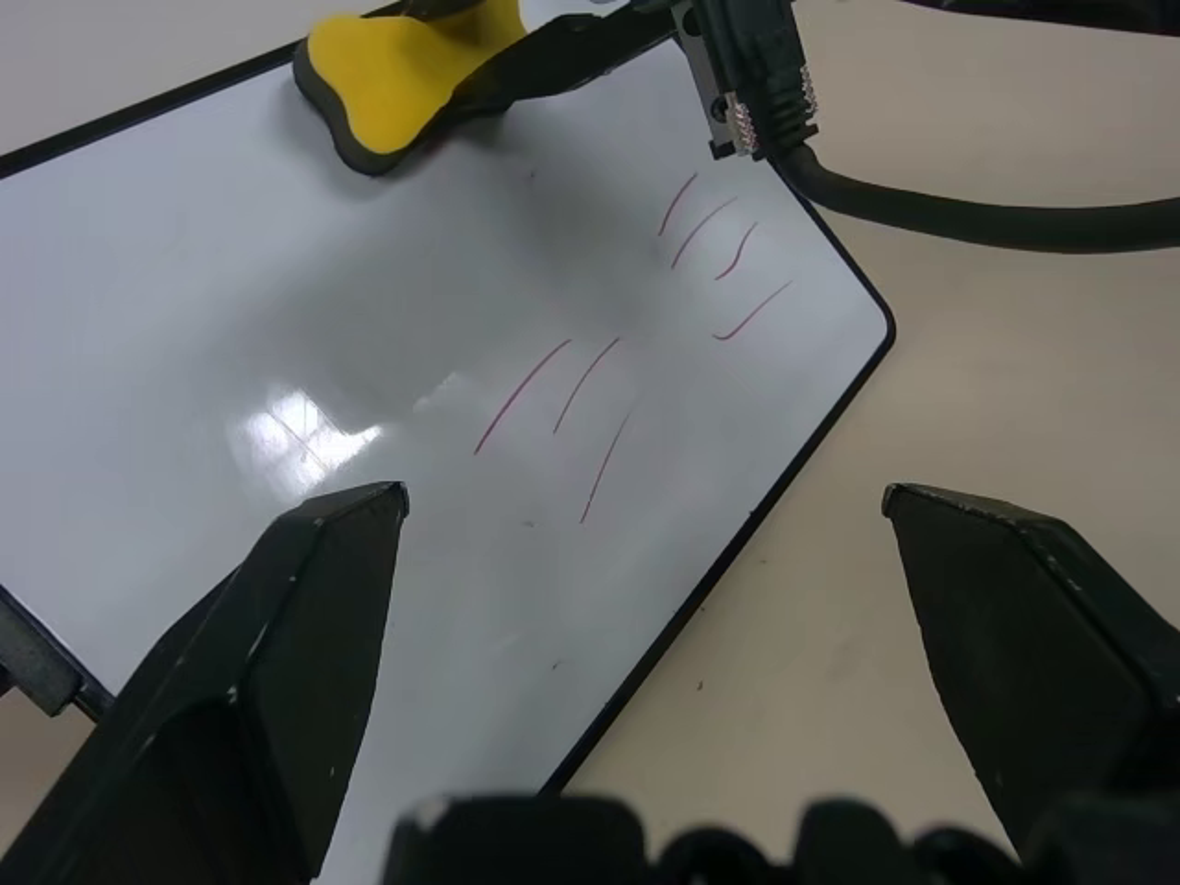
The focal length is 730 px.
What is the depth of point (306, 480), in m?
0.188
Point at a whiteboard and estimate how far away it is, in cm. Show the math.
Pixel: (277, 277)
Edges: (126, 130), (678, 625)
Size in pixels = √((678 - 126)² + (625 - 130)²) = 741 px
Actual size ≈ 21.0 cm
Depth = focal length · actual size / size in pixels = 730 · 21.0 / 741 = 20.7 cm
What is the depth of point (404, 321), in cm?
21.3
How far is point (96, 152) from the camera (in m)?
0.178
